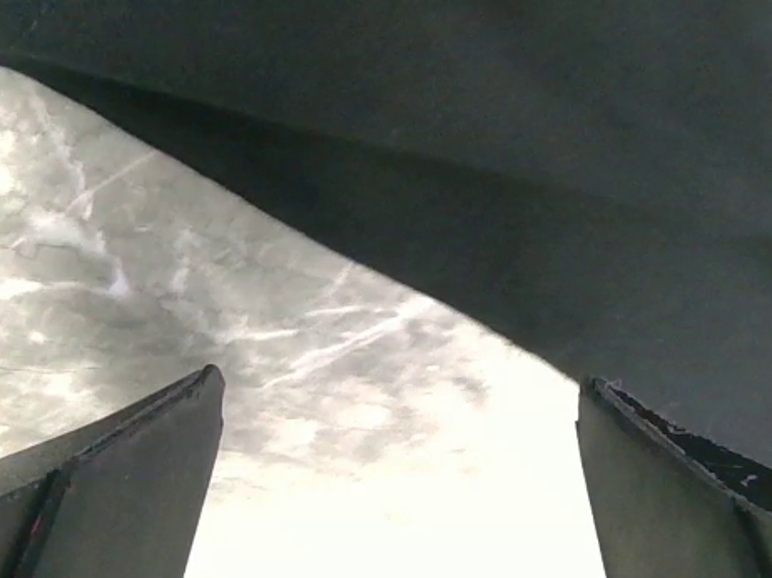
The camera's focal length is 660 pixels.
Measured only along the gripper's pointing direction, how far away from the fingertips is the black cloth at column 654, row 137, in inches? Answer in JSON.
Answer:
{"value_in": 1.9}
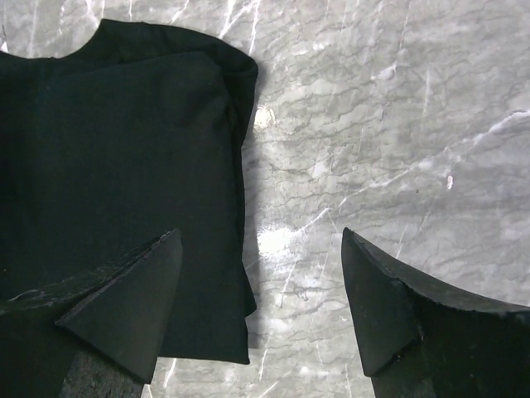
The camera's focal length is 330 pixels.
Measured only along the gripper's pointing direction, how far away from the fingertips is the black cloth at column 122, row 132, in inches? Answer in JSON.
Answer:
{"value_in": 3.7}
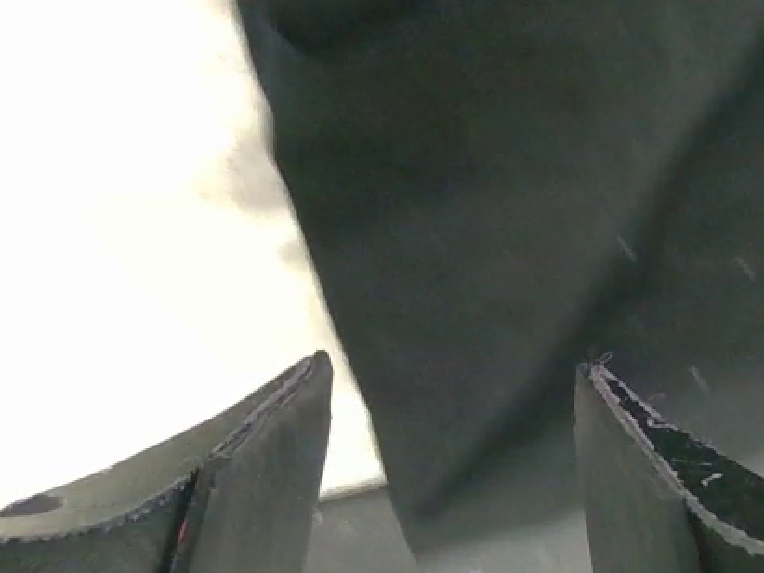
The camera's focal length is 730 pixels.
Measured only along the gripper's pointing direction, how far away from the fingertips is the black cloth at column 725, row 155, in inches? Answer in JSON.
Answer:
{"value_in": 5.8}
